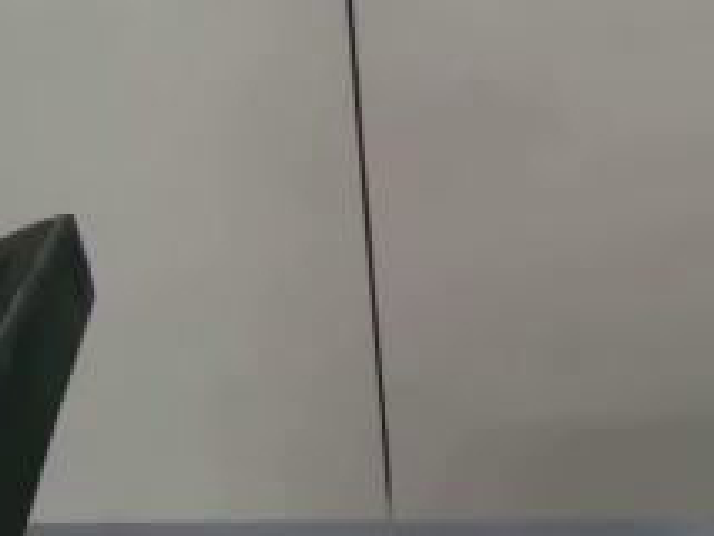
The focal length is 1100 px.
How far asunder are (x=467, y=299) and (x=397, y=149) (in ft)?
0.337

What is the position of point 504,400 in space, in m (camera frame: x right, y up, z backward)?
(0.084, -0.076, -0.623)

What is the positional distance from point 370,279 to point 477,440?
143 millimetres

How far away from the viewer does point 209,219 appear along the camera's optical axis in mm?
540

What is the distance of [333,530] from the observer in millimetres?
788

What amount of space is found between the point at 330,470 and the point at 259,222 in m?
0.197

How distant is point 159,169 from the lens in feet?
1.706

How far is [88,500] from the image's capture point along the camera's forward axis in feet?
2.271

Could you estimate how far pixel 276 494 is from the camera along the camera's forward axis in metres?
0.685

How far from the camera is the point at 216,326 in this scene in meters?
0.589

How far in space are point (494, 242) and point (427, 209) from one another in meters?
0.040

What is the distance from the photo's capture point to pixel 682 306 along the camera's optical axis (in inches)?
22.36

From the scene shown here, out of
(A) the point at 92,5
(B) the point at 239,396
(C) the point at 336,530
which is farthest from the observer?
(C) the point at 336,530

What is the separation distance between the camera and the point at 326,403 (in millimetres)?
626

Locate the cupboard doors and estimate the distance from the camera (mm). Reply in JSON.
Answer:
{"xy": [333, 78], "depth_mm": 485}

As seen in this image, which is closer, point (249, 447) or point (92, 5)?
point (92, 5)

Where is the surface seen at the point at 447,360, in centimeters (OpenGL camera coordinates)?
(4.9, -5.1, -60.1)

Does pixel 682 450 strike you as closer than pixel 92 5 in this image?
No
